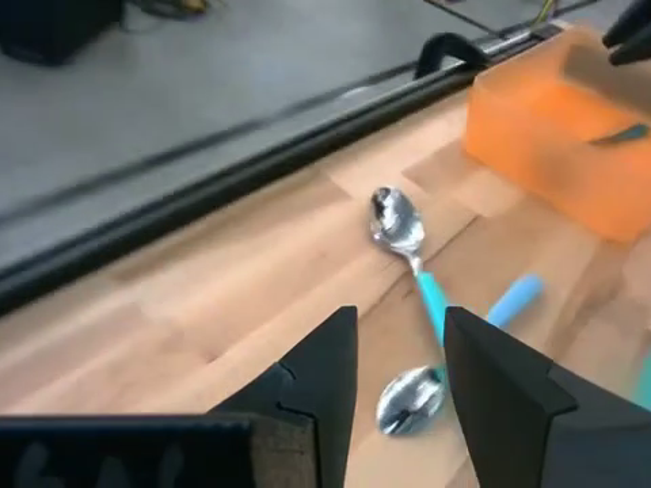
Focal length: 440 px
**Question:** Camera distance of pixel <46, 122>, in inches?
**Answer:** 72.0 in or so.

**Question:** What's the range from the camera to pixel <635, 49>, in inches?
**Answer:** 12.1 in.

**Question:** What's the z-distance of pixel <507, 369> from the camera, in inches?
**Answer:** I'd say 2.7 in.

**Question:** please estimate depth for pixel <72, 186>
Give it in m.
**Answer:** Approximately 1.604 m.

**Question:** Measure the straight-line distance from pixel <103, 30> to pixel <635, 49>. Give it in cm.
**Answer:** Close to 263.3 cm.

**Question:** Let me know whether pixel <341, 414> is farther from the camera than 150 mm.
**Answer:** no

